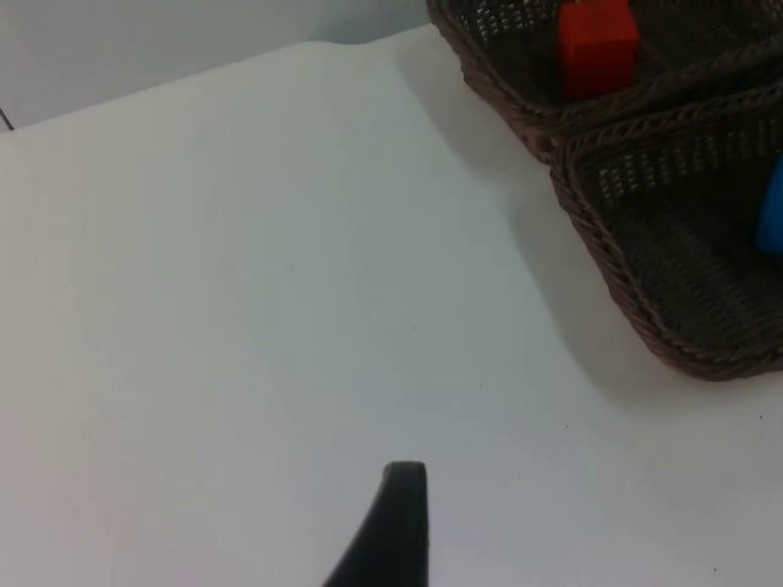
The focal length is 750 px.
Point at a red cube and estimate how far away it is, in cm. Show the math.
Pixel: (598, 47)
Opposite edges: (559, 50), (638, 50)
Apparent span = 638 - 559 = 79 px
Actual span ≈ 5.5 cm
Depth = focal length · actual span / apparent span = 750 · 5.5 / 79 = 52.2 cm
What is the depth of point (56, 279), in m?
0.549
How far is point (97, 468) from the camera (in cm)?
45.8
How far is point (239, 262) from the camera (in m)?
0.544
